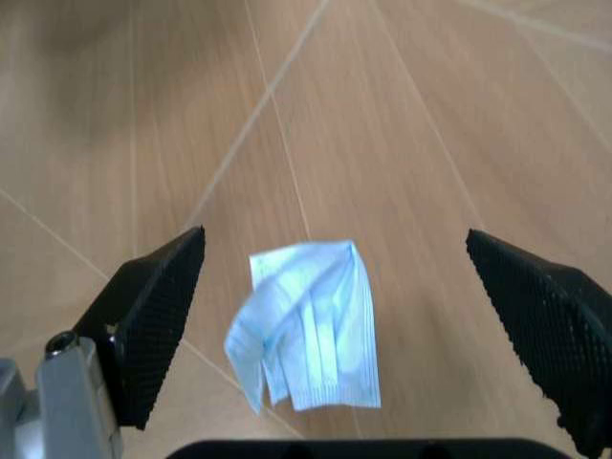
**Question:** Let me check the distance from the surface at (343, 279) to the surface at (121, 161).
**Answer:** 242 mm

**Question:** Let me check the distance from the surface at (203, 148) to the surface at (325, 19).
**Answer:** 186 mm

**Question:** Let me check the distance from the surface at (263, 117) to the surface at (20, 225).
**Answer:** 247 mm

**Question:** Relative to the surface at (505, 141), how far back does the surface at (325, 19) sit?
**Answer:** 72 mm

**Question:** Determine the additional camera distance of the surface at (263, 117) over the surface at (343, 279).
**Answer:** 88 mm

